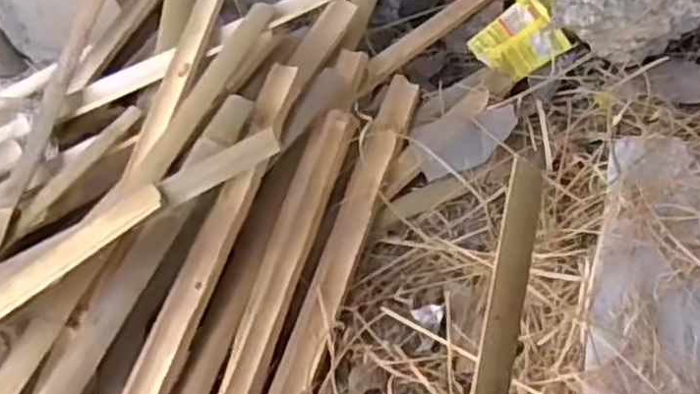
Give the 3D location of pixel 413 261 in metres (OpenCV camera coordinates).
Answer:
(0.081, 0.076, 0.894)

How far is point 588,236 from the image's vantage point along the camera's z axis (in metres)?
0.80

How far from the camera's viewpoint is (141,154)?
881mm

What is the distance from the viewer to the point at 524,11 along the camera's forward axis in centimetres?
103.1

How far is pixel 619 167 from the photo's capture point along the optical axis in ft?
2.58

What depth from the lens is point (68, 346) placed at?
2.573 ft

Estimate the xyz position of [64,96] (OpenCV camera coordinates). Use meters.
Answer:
(-0.331, -0.123, 0.973)

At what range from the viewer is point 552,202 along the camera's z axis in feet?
2.81

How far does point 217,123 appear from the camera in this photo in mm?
853

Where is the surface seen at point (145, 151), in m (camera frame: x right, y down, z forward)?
(-0.217, -0.052, 0.881)

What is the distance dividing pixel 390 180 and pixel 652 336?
1.255 ft

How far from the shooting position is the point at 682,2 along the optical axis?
36.74 inches

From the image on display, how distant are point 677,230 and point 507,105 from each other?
0.31m

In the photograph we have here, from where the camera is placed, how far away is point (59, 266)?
76.3 centimetres

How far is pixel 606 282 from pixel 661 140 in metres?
0.19

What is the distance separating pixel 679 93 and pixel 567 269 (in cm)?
31.9
